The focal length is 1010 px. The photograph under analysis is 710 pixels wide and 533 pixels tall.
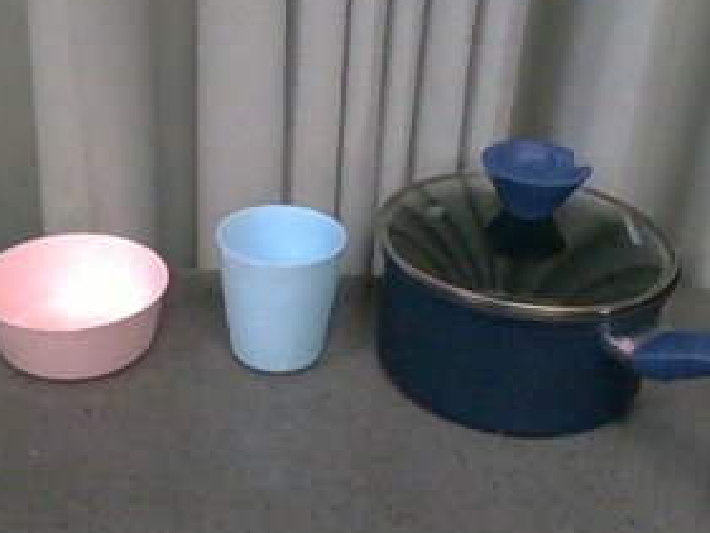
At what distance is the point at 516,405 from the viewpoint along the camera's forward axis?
0.557 meters

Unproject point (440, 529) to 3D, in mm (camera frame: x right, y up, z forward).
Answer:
(41, -129, 498)

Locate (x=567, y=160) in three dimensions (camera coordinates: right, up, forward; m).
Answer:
(0.118, 0.059, 0.587)

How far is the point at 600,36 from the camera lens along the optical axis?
0.667 metres

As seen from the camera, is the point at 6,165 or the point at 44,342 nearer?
the point at 44,342

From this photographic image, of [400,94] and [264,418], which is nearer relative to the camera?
[264,418]

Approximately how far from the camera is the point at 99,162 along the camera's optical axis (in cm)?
65.5

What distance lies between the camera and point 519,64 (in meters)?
0.658

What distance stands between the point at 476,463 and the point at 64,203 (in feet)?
1.072

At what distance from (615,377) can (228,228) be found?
9.31 inches

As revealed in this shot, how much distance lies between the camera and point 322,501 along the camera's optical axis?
50.7 centimetres

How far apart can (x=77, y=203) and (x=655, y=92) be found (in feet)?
1.265

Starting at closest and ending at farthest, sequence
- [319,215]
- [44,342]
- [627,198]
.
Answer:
[44,342] < [319,215] < [627,198]

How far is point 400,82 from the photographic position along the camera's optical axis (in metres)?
0.640

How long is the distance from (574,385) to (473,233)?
10.2cm

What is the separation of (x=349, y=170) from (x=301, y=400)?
17.0 cm

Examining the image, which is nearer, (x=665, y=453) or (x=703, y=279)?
(x=665, y=453)

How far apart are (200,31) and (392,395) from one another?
0.836 ft

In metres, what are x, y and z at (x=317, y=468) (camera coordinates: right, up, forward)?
(-0.021, -0.107, 0.529)

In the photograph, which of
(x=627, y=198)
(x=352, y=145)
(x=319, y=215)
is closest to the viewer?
(x=319, y=215)

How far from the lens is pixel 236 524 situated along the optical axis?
486mm

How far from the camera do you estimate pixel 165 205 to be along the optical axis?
708mm

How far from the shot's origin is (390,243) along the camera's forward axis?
574 millimetres
